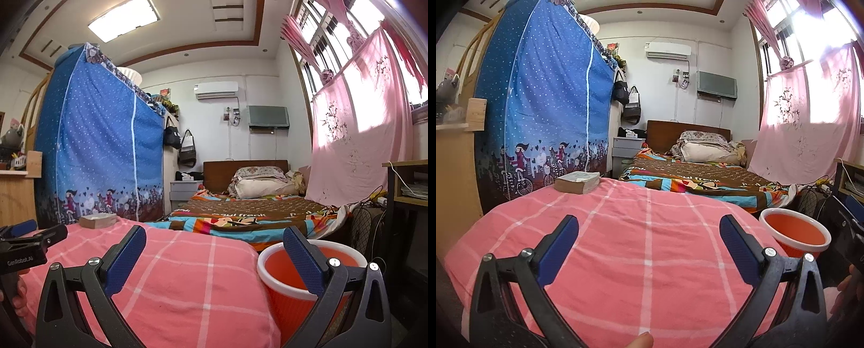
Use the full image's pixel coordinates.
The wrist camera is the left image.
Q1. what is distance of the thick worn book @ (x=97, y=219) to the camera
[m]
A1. 0.43

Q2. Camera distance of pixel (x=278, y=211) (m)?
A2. 1.25

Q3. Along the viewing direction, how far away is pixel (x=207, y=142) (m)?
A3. 2.84

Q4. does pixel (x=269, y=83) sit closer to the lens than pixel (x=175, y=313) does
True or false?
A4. False

